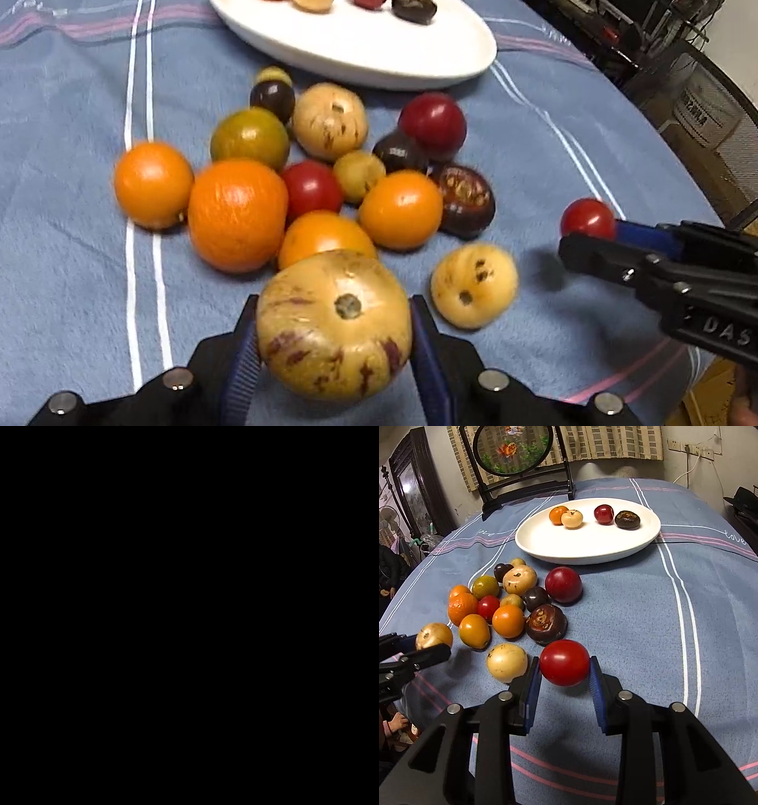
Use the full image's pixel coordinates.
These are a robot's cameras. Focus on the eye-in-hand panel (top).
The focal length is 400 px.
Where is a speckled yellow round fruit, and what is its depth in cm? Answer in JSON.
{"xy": [335, 326], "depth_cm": 9.8}
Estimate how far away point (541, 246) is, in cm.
21.5
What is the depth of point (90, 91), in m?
0.207
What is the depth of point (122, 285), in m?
0.150
